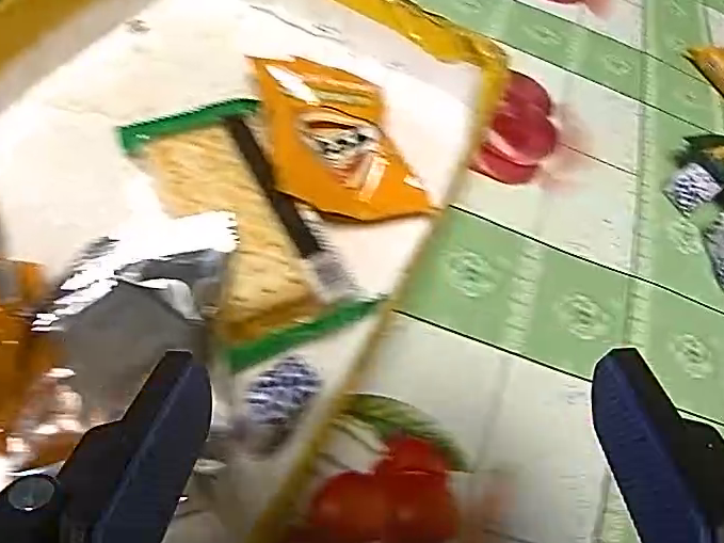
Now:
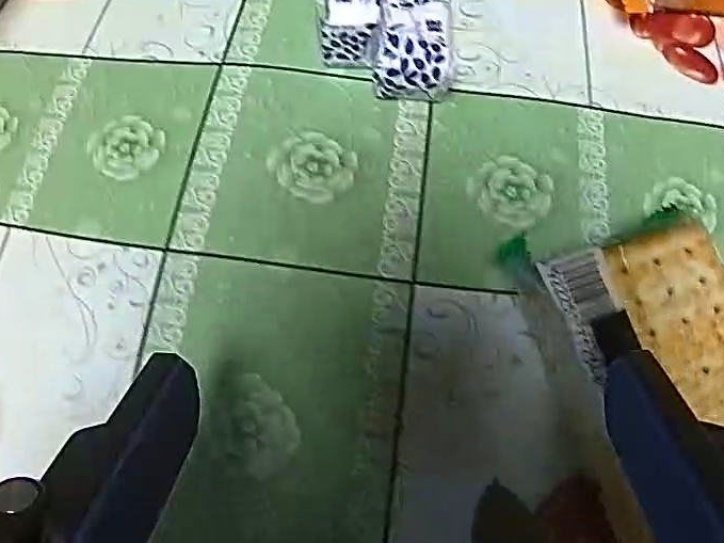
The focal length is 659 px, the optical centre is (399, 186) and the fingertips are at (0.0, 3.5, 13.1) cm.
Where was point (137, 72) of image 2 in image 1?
[576, 264]
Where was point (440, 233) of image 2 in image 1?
out of view
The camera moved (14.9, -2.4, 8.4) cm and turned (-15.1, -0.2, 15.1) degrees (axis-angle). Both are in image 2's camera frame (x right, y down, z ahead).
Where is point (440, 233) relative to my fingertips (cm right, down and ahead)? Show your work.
Match in image 1: out of view, so can't triangulate
Estimated depth ≈ 16.0 cm
Right of the camera = (x - centre x) × depth / focal length = (440 - 399) × 16.0 / 659 = 1.0 cm
Down from the camera = (y - centre y) × depth / focal length = (233 - 186) × 16.0 / 659 = 1.1 cm
From the fingertips = (right, down, depth) - fingertips = (1.0, 1.1, 16.0) - (0.0, 3.5, 13.1) = (1.0, -2.4, 2.9) cm
Would closing now pinch that exact spot? no
